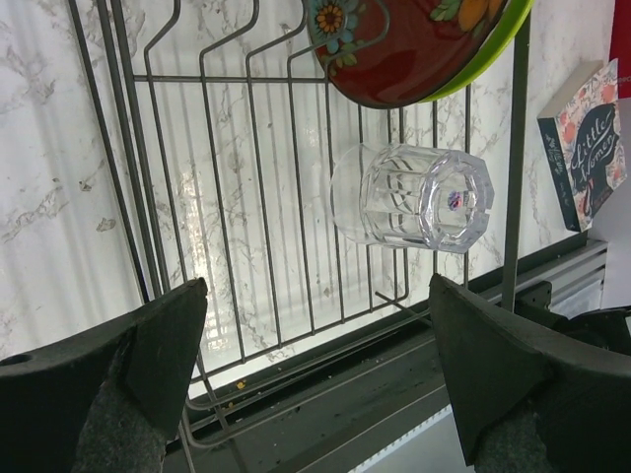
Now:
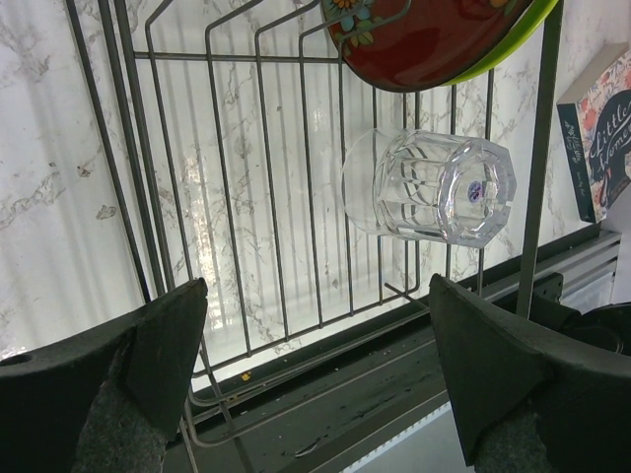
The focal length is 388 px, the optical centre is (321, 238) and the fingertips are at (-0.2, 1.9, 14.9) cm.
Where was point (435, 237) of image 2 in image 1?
[419, 244]
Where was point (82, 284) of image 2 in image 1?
[83, 293]
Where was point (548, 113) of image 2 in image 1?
[522, 128]
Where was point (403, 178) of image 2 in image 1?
[390, 189]
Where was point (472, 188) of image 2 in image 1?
[452, 197]
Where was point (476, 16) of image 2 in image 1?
[449, 36]
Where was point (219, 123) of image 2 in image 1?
[213, 140]
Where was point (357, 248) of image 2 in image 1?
[347, 258]
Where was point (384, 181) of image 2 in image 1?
[369, 192]
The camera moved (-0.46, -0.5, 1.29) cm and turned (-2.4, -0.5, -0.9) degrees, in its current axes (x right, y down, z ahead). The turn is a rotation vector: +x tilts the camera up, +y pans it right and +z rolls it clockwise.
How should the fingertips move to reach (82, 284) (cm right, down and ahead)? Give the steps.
Same point in image 1: (83, 293)
Lens distortion: small
With the camera's turn undone = (83, 293) rotated by (2.4, 0.5, 0.9) degrees = (88, 273)
Parallax in y = 273 − 284 = -11 px
Pixels from centre = 273 − 238 = 35 px
Depth = (focal length × move down − pixels from centre × move ahead) / parallax = (388 × (-0.5) − 35 × 1.29) / (-11) = (-194 − 45.15) / (-11) = -239.15 / (-11) = 21.7 cm
Right of the camera = (x − centre x) × depth / focal length = (82 − 321) × 21.7 / 388 = -13.4 cm
Down from the camera = (y − centre y) × depth / focal length = (284 − 238) × 21.7 / 388 = 2.6 cm
From the fingertips = (right, down, depth) − fingertips = (-13.4, 2.6, 21.7) − (-0.2, 1.9, 14.9) = (-13.2, 0.7, 6.8) cm
Is that point where the fingertips would close? no
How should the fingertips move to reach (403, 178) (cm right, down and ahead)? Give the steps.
Same point in image 1: (390, 189)
Lens distortion: small
With the camera's turn undone = (390, 189) rotated by (2.4, 0.5, 0.9) degrees = (395, 173)
Parallax in x = 395 − 403 = -8 px, too small to triangulate
Estimated depth ≈ 24.0 cm
Right of the camera = (x − centre x) × depth / focal length = (403 − 321) × 24.0 / 388 = 5.1 cm
Down from the camera = (y − centre y) × depth / focal length = (178 − 238) × 24.0 / 388 = -3.7 cm
From the fingertips = (right, down, depth) − fingertips = (5.1, -3.7, 24.0) − (-0.2, 1.9, 14.9) = (5.3, -5.6, 9.1) cm
Is that point where the fingertips would close? no
